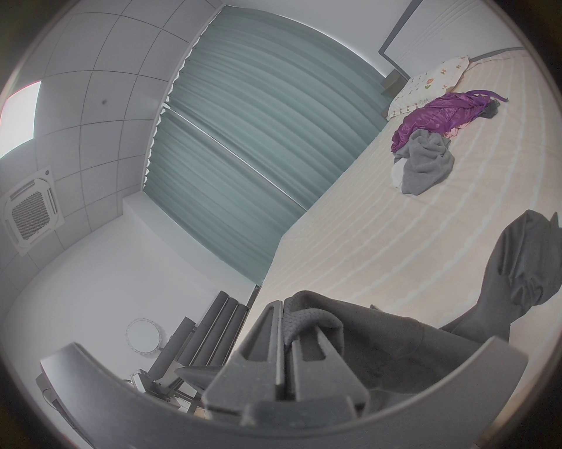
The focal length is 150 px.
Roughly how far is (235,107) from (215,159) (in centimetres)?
66.5

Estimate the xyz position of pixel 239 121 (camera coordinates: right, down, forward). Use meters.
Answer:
(-0.464, -1.152, 1.463)

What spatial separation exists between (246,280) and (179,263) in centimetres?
114.7

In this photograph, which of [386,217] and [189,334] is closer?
[386,217]

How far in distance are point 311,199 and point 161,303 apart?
252.9 centimetres

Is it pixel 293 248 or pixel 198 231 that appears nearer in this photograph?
pixel 293 248

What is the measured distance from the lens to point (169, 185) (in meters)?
2.064

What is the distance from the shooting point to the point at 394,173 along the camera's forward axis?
0.433m

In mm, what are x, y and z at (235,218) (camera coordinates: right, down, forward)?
(-629, -86, 2056)

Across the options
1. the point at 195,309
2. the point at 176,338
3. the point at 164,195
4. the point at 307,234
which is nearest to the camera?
the point at 307,234

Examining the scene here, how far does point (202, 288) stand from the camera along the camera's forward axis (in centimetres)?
220.4

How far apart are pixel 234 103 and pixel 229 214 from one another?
1.410 meters

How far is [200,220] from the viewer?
7.278 ft

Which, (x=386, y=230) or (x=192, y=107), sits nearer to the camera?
(x=386, y=230)

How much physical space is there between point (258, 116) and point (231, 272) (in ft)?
7.634

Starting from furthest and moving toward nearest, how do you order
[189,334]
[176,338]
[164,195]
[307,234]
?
[164,195] > [189,334] > [176,338] > [307,234]

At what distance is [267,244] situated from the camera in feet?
6.994

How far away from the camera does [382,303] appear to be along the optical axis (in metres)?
0.253

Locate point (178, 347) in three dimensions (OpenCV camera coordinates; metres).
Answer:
(-1.207, 1.450, 1.263)

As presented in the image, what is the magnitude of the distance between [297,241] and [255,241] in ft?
3.933

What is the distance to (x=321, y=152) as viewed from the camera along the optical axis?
1454 mm

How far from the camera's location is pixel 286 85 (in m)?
1.200

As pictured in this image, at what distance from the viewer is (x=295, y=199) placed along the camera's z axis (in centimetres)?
175.2
